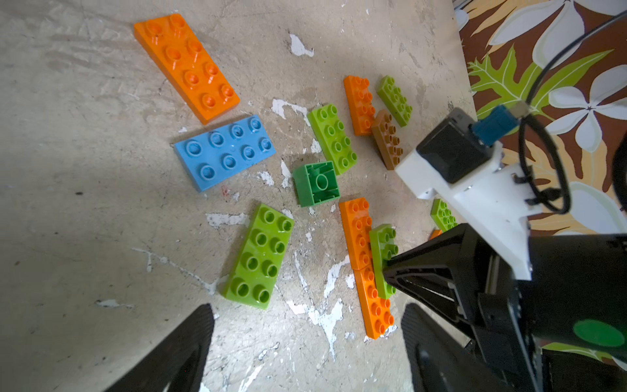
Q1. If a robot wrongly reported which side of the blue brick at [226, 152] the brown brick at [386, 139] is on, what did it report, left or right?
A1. Left

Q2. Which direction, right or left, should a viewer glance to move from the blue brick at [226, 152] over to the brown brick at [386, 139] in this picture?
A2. Right

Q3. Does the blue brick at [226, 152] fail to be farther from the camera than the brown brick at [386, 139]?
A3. Yes

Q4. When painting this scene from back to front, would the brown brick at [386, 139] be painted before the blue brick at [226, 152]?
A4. Yes

